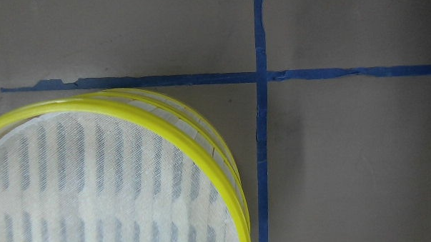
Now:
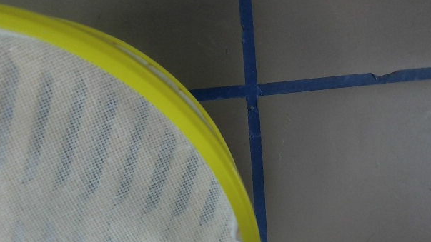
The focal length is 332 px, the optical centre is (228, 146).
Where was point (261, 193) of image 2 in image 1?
out of view
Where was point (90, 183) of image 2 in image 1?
out of view
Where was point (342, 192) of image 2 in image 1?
out of view
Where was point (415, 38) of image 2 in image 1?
out of view
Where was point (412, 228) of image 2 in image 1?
out of view
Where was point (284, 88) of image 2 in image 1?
out of view
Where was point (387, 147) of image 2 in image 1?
out of view
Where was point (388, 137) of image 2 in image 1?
out of view
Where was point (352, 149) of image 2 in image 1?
out of view
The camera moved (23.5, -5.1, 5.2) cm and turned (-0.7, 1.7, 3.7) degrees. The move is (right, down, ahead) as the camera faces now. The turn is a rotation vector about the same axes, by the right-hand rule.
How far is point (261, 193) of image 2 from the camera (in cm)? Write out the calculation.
Match in image 1: out of view, so can't triangulate
Depth by eye ≈ 29.5 cm
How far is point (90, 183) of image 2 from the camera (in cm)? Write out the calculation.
Match in image 1: out of view, so can't triangulate
Depth by eye ≈ 16.3 cm
